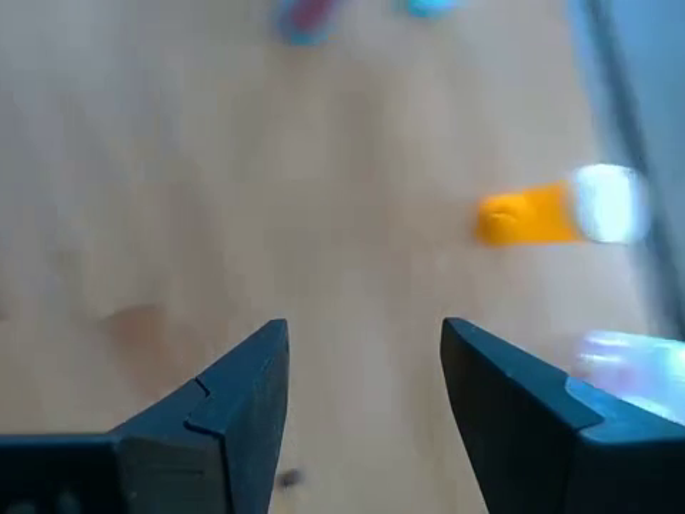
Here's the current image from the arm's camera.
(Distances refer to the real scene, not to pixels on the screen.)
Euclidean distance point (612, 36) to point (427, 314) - 1606mm
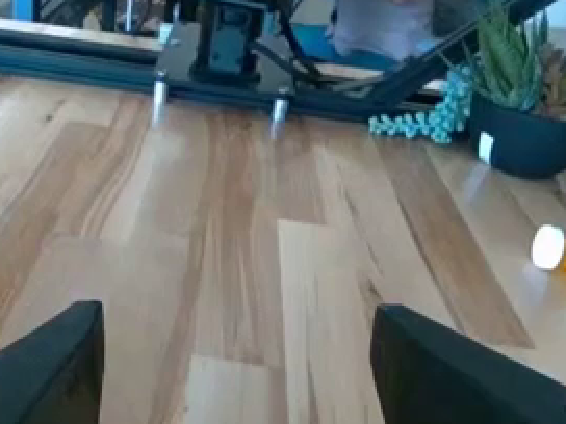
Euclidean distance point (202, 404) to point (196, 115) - 346mm
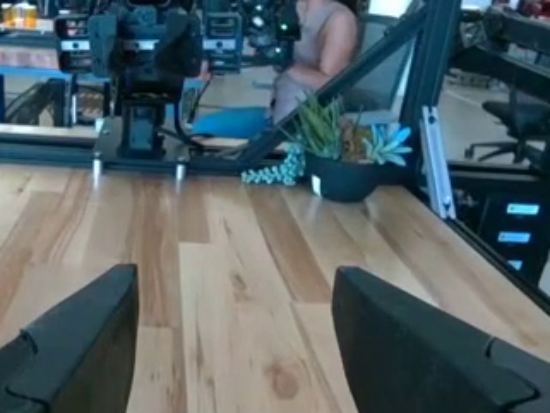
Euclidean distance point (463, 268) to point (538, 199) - 322mm
